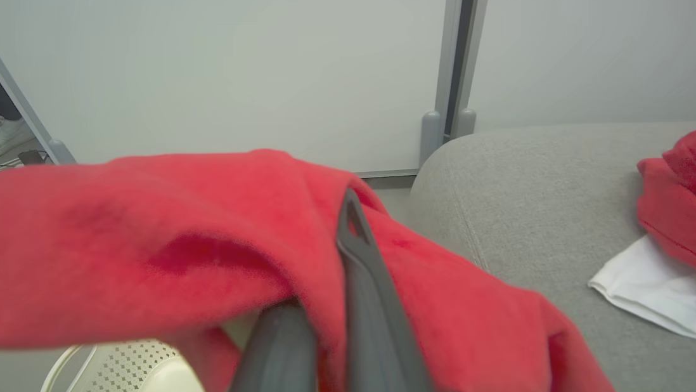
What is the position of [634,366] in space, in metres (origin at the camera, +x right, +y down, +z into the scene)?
(0.175, 0.105, 0.189)

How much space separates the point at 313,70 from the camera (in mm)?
648

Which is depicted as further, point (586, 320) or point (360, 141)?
point (360, 141)

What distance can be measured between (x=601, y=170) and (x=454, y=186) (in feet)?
0.484

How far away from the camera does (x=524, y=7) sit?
57.1cm

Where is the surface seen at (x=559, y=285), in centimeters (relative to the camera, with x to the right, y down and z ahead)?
(15.9, 6.8, 23.7)

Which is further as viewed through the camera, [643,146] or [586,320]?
[643,146]

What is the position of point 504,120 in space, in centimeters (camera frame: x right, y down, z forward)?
(37.1, -18.1, 73.6)

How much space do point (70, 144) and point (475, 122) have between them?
1041mm

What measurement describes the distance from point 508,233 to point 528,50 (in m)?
0.527

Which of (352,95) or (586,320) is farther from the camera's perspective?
(352,95)

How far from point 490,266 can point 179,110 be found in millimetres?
726

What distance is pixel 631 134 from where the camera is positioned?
14.98 inches

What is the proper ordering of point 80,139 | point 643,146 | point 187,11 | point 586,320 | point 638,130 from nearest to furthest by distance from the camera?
point 586,320
point 643,146
point 638,130
point 187,11
point 80,139

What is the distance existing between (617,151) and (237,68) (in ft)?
2.155

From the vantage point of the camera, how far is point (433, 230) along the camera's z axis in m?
0.361

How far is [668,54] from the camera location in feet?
2.026

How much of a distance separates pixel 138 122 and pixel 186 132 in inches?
4.59

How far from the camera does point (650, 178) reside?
259 mm

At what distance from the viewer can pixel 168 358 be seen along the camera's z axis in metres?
0.537

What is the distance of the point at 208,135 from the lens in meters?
0.747

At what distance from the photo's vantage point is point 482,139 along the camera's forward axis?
0.420 metres

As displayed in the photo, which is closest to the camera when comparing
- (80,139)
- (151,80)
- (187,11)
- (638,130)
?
(638,130)
